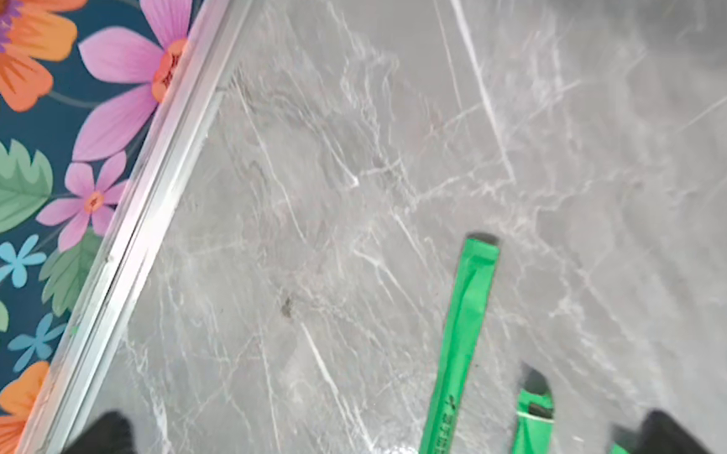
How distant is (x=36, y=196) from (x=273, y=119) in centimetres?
15.2

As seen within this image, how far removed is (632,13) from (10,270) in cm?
34.7

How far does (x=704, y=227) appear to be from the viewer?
19.6cm

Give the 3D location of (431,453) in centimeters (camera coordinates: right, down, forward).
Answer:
(2.8, 8.3, 24.5)

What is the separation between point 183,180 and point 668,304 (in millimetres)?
232

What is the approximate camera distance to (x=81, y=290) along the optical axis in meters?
0.390

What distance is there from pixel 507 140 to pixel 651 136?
0.175 ft

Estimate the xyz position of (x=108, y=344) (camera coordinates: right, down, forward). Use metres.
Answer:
(-0.136, 0.055, 0.326)

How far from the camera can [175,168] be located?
0.309 meters

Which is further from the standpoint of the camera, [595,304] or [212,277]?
[212,277]

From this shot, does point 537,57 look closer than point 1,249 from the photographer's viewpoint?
Yes

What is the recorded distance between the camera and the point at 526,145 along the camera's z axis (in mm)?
219

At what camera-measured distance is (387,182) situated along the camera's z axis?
246 millimetres

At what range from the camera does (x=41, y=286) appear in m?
0.365

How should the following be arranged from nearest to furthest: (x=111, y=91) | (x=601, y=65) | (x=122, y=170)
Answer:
(x=601, y=65) → (x=111, y=91) → (x=122, y=170)

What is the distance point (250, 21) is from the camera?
274mm

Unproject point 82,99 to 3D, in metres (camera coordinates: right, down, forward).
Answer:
(-0.154, -0.068, 0.312)

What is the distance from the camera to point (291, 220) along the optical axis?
0.268 m

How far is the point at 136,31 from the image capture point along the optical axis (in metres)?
0.314

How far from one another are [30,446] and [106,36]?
9.76 inches

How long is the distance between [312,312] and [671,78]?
17.5 centimetres

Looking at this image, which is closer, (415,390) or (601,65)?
(601,65)

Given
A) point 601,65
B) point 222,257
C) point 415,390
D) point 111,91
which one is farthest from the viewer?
point 111,91
